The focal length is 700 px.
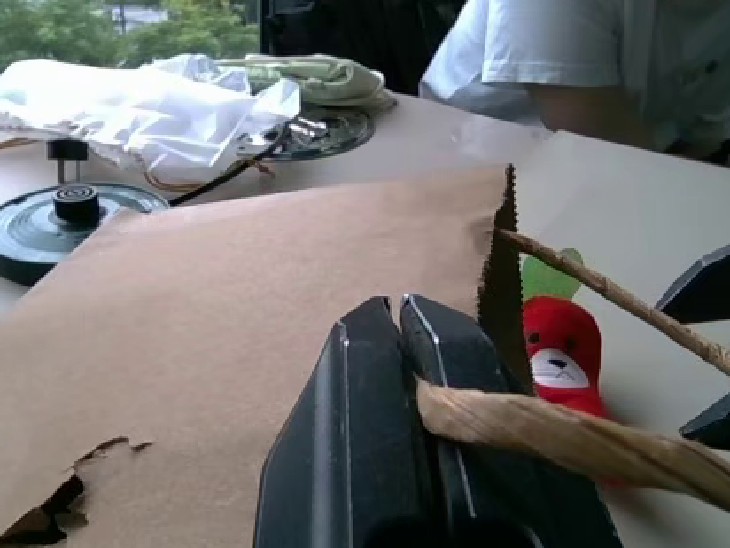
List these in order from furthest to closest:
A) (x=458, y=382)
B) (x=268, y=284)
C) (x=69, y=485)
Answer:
(x=268, y=284)
(x=69, y=485)
(x=458, y=382)

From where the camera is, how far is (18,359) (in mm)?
161

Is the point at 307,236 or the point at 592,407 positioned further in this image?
the point at 592,407

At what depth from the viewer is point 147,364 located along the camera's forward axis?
0.471 ft

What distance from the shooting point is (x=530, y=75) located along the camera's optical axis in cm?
86.2

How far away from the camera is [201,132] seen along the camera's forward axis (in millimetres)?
534

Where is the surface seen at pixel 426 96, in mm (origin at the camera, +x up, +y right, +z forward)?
(261, 89, 1041)

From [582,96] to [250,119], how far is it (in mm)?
495

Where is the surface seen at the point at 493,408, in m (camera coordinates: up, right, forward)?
(-0.012, 0.011, 0.062)

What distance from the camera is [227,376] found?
131 millimetres

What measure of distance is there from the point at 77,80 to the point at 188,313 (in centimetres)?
50.1

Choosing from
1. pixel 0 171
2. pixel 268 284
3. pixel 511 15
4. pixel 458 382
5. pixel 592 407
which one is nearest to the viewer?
pixel 458 382

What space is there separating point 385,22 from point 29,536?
103.6cm

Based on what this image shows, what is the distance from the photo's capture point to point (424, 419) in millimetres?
65

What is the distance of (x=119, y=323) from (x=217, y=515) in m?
0.079

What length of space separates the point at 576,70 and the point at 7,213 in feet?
2.222

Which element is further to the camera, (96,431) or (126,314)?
(126,314)

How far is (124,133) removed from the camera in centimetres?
52.5

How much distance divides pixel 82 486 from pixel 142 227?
0.394ft

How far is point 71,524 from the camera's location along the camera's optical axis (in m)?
0.108

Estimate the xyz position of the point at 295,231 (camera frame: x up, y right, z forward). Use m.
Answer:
(0.011, -0.019, 0.182)

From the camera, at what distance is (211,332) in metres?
0.148

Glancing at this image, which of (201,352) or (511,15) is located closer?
(201,352)
